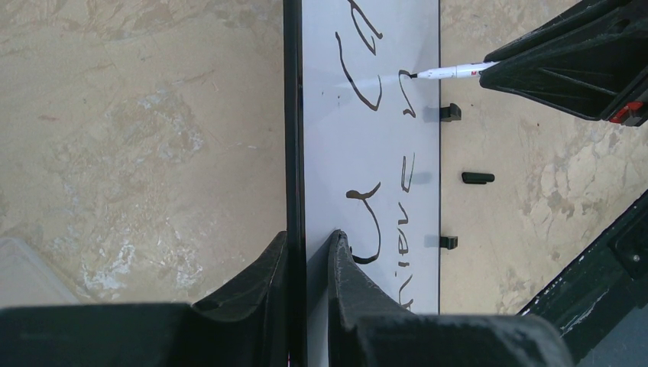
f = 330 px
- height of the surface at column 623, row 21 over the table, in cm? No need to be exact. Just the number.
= 22
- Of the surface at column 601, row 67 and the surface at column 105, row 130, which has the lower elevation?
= surface at column 105, row 130
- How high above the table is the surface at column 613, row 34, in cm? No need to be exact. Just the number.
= 22
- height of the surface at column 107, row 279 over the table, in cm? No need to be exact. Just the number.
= 0
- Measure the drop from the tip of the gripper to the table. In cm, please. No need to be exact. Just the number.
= 22
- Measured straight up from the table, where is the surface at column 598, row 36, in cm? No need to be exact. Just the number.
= 21
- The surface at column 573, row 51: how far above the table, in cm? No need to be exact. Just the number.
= 20
